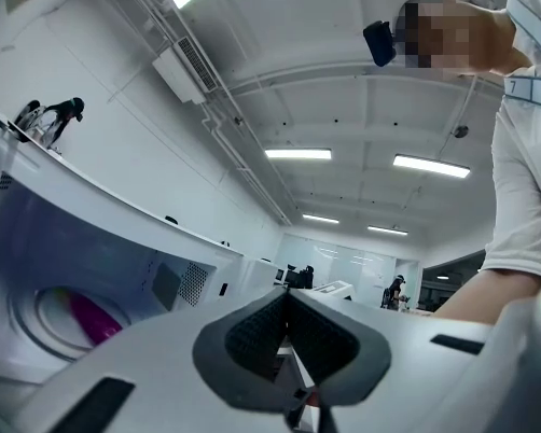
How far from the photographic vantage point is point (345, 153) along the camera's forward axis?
124.26 inches

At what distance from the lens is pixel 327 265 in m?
5.276

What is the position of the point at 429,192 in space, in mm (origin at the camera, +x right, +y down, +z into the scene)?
(3900, -584, 2934)

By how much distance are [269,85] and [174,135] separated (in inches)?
71.14

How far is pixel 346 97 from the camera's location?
6.638ft

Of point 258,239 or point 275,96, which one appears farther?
point 258,239

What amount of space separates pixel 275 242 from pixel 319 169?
361.1 cm

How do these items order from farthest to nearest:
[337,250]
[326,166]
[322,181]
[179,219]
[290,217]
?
[290,217], [337,250], [322,181], [326,166], [179,219]

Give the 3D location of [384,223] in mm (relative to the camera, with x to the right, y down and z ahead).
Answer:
(3977, 268, 4935)

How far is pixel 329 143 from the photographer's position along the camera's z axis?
309.5 cm

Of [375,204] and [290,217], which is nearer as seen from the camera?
[375,204]

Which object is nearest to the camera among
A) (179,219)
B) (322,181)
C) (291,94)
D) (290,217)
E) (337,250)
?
(291,94)

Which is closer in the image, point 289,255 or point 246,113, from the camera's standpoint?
point 246,113

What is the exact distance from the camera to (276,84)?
207.7cm

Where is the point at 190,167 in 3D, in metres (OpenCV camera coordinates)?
(-1.542, -0.924, 2.904)

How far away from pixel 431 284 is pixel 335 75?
776.3cm

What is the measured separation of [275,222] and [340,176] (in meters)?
3.152

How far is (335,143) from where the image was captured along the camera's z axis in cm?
301.3

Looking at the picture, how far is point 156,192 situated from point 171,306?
2.834 m

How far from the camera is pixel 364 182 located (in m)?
3.775

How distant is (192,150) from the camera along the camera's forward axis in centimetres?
285.8

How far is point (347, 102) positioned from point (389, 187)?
2.592 m

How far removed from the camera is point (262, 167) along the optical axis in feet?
14.638
